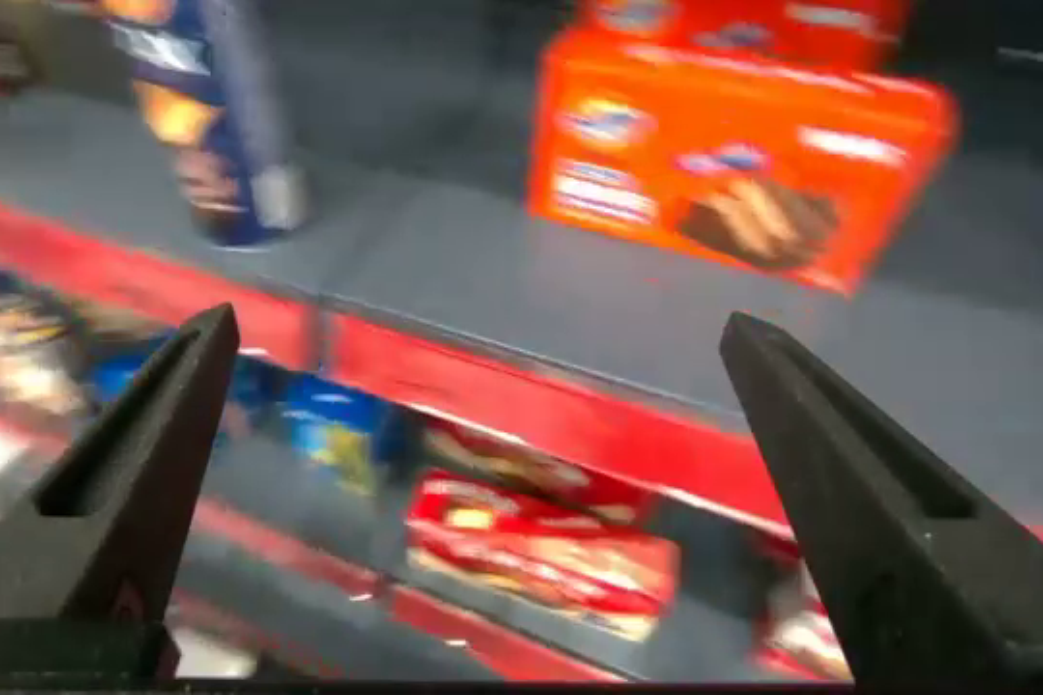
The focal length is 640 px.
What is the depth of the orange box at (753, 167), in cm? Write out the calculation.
Real span: about 17.7 cm
Endpoints: (535, 133), (913, 192)
Apparent span = sqrt((913 - 535)^2 + (192 - 133)^2) = 383 px
Depth = focal length * real span / apparent span = 640 * 17.7 / 383 = 29.6 cm
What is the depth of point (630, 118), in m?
0.315
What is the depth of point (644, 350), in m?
0.319
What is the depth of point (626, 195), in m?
0.348
